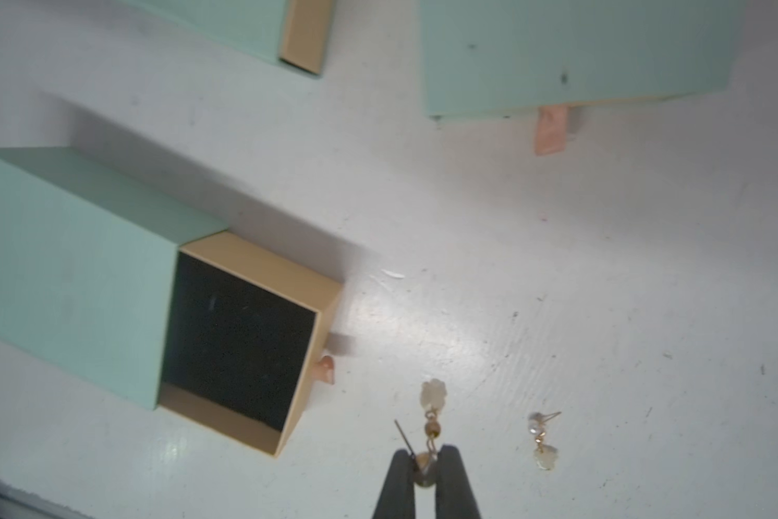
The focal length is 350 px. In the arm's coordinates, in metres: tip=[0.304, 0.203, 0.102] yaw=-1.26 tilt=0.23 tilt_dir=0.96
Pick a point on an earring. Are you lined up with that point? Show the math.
Earring: pixel (547, 454)
Going straight down, the gripper lands at: (425, 317)
Gap right in the picture ≈ 0.068 m
Gap up in the picture ≈ -0.072 m
Picture right, in the arm's axes = (cos(yaw), sin(yaw)) = (cos(-1.26), sin(-1.26)) = (0.306, -0.952)
Picture up, in the arm's axes = (-sin(yaw), cos(yaw)) = (0.952, 0.306)
Move = gap right * picture right + gap up * picture up = 0.068 * (0.306, -0.952) + (-0.072) * (0.952, 0.306) = (-0.048, -0.087) m
Goal = tip + move = (0.304, 0.203) + (-0.048, -0.087) = (0.256, 0.116) m
Length of the move = sqrt((-0.048)^2 + (-0.087)^2) = 0.099 m
Lined up (within 0.02 m)? 0.099 >= 0.02, so no
